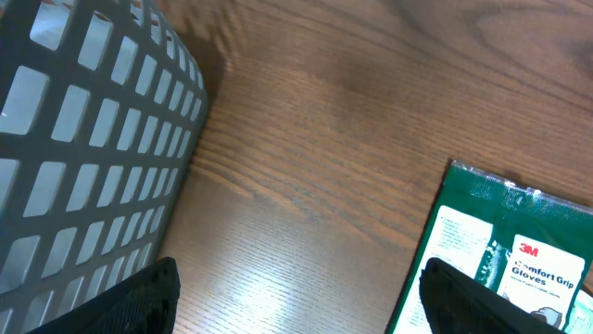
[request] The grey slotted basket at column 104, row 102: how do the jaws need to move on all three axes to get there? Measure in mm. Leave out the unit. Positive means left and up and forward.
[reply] (101, 34, 84)
